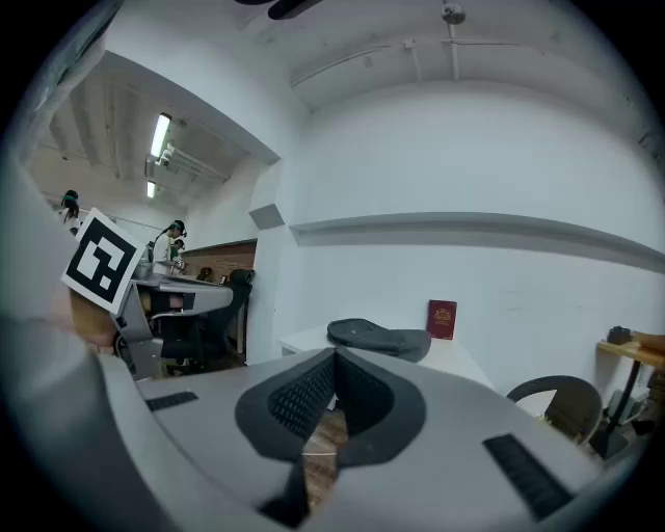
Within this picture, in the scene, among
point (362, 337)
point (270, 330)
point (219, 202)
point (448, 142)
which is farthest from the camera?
point (219, 202)

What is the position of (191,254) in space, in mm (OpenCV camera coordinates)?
(-3811, -419, 3321)

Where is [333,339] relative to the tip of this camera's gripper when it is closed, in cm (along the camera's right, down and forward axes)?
(-0.1, 25.8, 56.1)

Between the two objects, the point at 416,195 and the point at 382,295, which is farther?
the point at 382,295

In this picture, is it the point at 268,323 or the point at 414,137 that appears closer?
the point at 414,137

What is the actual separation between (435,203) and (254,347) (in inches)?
75.05

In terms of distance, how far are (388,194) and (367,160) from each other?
0.380 meters

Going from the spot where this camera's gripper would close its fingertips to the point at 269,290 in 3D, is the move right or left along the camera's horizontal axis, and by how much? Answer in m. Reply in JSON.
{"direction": "left", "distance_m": 0.567}

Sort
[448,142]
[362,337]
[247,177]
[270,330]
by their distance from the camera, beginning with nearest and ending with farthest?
[362,337], [448,142], [270,330], [247,177]

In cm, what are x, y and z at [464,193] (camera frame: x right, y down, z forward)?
(77.9, -45.6, 72.6)

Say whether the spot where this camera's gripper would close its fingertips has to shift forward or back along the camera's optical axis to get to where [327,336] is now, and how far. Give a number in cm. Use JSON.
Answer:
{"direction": "forward", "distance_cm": 62.9}

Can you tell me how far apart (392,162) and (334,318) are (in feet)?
4.105

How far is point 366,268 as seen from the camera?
1133 millimetres

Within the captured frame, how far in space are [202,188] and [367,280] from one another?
4732mm

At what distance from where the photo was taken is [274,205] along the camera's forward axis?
1224 millimetres

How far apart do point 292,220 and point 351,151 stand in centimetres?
79.5

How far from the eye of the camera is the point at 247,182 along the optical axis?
79.69 inches

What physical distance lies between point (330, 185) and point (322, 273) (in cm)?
73.4

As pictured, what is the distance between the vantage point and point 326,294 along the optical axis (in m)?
1.259

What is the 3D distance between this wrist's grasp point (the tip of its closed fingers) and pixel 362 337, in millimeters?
619

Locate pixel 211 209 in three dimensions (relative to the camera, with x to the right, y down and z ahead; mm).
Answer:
(-2559, -1255, 2650)

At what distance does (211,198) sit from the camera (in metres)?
2.793

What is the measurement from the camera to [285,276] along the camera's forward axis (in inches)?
52.47

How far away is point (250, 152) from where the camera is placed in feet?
4.064

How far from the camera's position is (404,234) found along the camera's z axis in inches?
40.57

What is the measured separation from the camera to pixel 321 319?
125.0 cm
